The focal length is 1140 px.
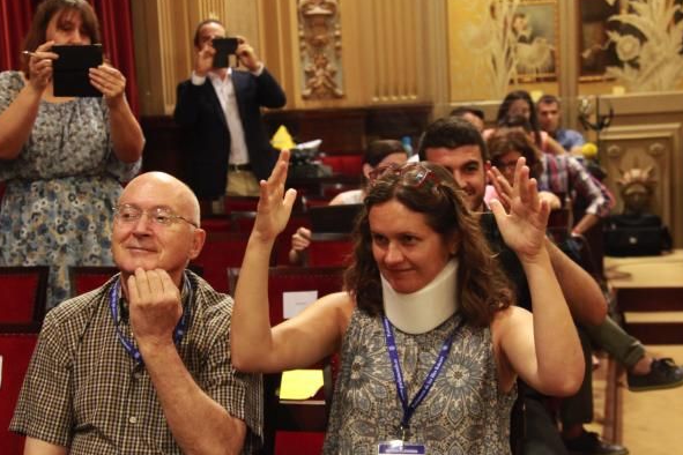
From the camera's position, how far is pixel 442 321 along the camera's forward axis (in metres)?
2.23

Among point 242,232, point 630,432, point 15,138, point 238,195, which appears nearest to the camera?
point 15,138

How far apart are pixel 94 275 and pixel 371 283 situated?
98cm

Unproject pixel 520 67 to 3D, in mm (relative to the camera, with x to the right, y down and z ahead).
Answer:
(1455, -1300, 9354)

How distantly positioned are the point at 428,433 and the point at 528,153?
223 cm

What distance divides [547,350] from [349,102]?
7218 mm

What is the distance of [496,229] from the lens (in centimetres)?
295

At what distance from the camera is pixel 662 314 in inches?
263

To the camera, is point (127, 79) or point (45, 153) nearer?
point (45, 153)

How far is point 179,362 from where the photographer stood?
2.05 meters

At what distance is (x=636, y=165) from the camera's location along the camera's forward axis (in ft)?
29.5

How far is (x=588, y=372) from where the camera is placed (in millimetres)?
4230

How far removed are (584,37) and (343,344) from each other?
24.4 ft

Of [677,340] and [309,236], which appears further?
[677,340]

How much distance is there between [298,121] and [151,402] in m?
6.74

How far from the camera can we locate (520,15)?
9345 millimetres

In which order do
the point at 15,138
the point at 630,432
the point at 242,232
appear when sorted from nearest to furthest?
the point at 15,138
the point at 242,232
the point at 630,432

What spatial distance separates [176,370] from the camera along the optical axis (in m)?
2.04

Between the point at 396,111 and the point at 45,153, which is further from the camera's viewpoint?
the point at 396,111

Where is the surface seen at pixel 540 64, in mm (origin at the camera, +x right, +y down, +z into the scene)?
(1612, -1326, 9343)

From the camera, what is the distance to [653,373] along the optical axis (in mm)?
4044

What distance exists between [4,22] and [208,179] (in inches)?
49.8

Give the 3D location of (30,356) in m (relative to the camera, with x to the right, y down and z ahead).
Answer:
(-0.66, 0.27, 2.40)
